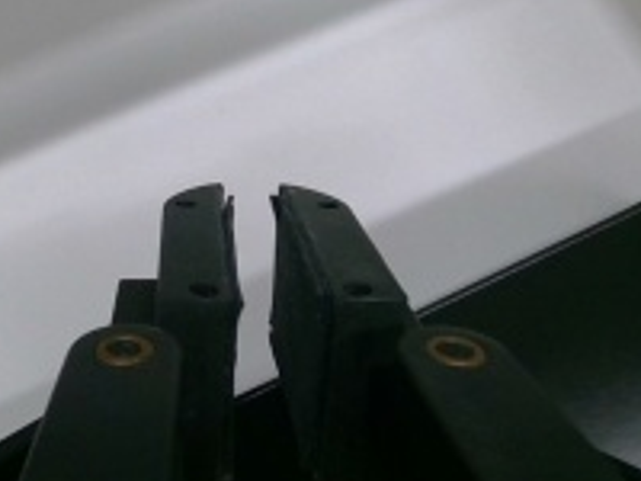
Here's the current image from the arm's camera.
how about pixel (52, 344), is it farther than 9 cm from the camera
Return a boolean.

True

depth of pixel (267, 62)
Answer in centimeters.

17.6 cm, roughly.

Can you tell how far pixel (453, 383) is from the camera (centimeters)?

Around 7.3 cm.

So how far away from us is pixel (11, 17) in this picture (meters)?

Estimated at 0.150 m.

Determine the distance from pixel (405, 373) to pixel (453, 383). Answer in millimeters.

5 mm or so.

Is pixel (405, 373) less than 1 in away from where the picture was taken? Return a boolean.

False

